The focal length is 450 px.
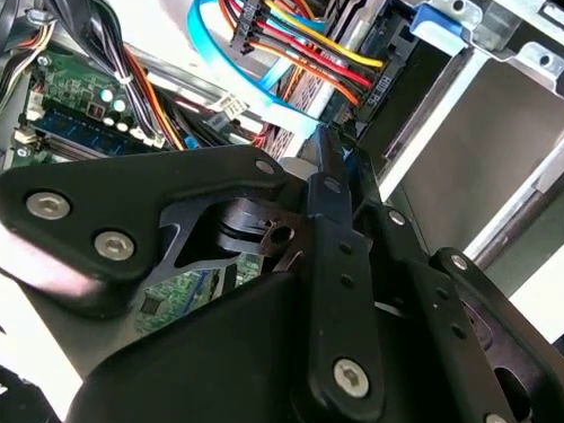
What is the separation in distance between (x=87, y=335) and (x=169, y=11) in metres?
0.266

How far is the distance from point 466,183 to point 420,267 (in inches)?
5.87

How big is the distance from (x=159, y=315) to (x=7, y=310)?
1.165 feet

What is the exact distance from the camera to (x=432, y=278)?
9.6 centimetres

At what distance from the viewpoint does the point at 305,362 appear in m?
0.065

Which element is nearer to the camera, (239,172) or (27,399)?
(239,172)

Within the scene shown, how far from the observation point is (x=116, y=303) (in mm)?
71

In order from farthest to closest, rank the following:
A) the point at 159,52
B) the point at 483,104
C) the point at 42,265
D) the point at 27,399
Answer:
1. the point at 27,399
2. the point at 159,52
3. the point at 483,104
4. the point at 42,265

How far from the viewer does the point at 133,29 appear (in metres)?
0.292

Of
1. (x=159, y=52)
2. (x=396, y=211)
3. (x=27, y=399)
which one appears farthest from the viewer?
(x=27, y=399)

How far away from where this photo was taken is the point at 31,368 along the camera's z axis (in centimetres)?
7.4

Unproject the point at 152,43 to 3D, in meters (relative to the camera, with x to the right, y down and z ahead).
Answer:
(-0.086, -0.113, 0.297)

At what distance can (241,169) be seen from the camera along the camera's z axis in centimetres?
10.7

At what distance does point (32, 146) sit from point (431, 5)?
0.276 meters

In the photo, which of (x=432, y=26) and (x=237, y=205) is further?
(x=432, y=26)

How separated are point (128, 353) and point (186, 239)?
45 mm

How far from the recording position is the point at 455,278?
110 millimetres

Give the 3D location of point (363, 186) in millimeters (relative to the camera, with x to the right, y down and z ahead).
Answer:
(25, -8, 134)

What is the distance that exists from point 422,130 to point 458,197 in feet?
0.282

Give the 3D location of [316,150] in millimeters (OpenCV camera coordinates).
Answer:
(11, -20, 143)

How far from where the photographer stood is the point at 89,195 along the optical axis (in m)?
0.078

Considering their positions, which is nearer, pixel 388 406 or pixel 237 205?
pixel 388 406

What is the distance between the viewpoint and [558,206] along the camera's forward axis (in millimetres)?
153
